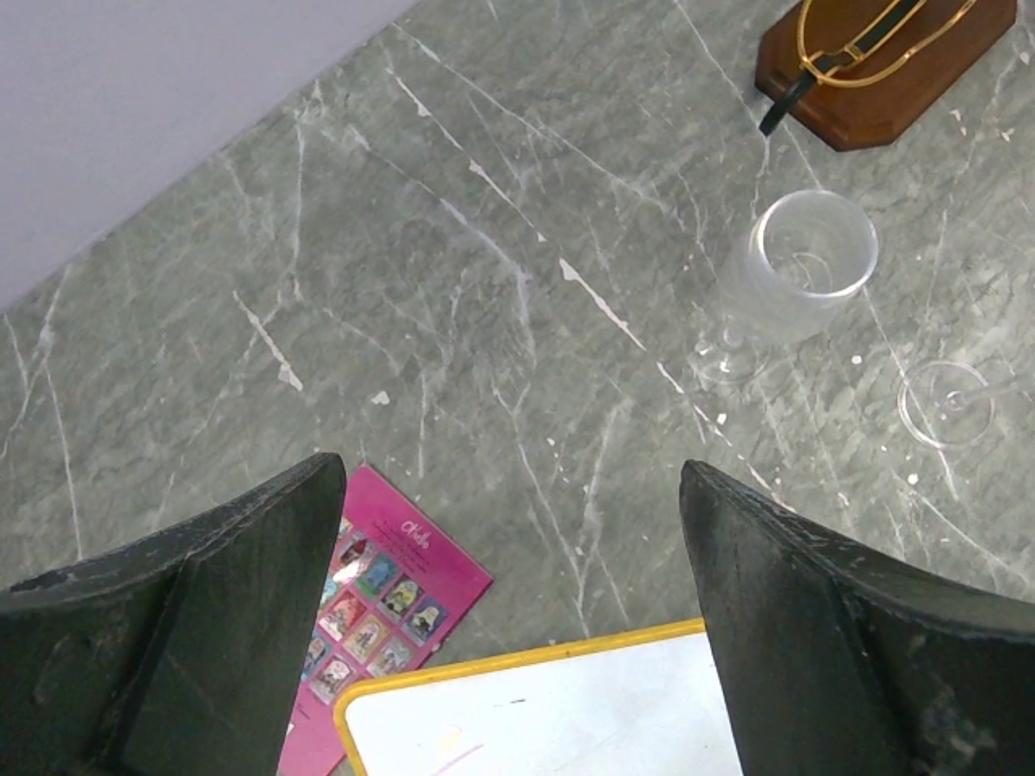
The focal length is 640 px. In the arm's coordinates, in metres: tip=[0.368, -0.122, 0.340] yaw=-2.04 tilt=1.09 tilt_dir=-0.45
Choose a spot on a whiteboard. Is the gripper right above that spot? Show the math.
Whiteboard: at (626, 710)
Where the gripper would land: (550, 515)
Error right in the picture ≈ 0.042 m
Error up in the picture ≈ -0.105 m
Picture right, in the arm's axes = (cos(yaw), sin(yaw)) = (cos(-2.04), sin(-2.04)) = (-0.452, -0.892)
Picture up, in the arm's axes = (-sin(yaw), cos(yaw)) = (0.892, -0.452)
Move = error right × picture right + error up × picture up = 0.042 × (-0.452, -0.892) + (-0.105) × (0.892, -0.452) = (-0.113, 0.010) m
New position = tip + move = (0.368, -0.122) + (-0.113, 0.010) = (0.255, -0.112) m
Distance to move = √((-0.113)² + 0.010²) = 0.113 m
Lined up (within 0.02 m)? 0.113 ≥ 0.02, so no
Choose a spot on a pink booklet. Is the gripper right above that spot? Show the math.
Pink booklet: at (400, 589)
Where the gripper would land: (550, 515)
Error right in the picture ≈ -0.109 m
Error up in the picture ≈ -0.053 m
Picture right, in the arm's axes = (cos(yaw), sin(yaw)) = (cos(-2.04), sin(-2.04)) = (-0.452, -0.892)
Picture up, in the arm's axes = (-sin(yaw), cos(yaw)) = (0.892, -0.452)
Move = error right × picture right + error up × picture up = -0.109 × (-0.452, -0.892) + (-0.053) × (0.892, -0.452) = (0.002, 0.121) m
New position = tip + move = (0.368, -0.122) + (0.002, 0.121) = (0.370, -0.001) m
Distance to move = √(0.002² + 0.121²) = 0.121 m
Lined up (within 0.02 m)? 0.121 ≥ 0.02, so no
